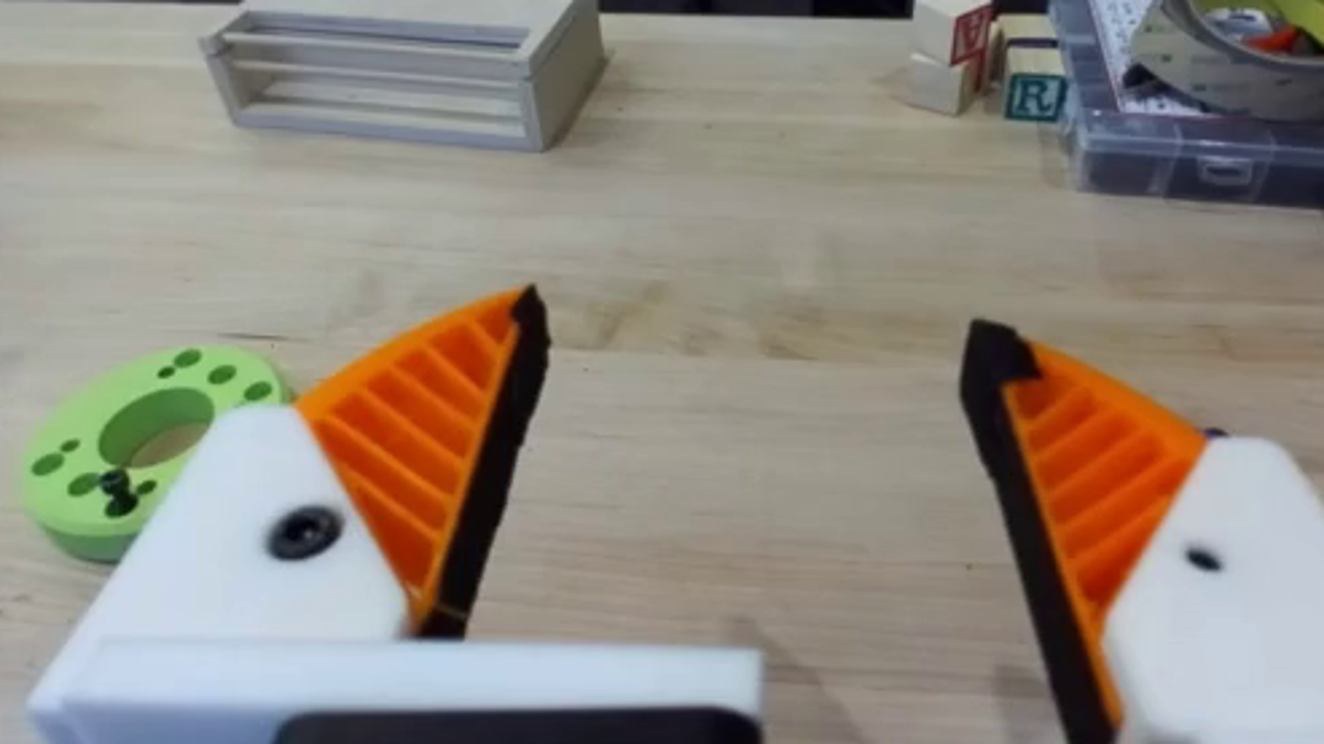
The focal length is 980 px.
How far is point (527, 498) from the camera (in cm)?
34.8
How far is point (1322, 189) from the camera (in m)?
0.464
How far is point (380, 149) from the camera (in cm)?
52.4
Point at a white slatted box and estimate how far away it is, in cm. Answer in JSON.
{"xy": [431, 52], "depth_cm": 52.3}
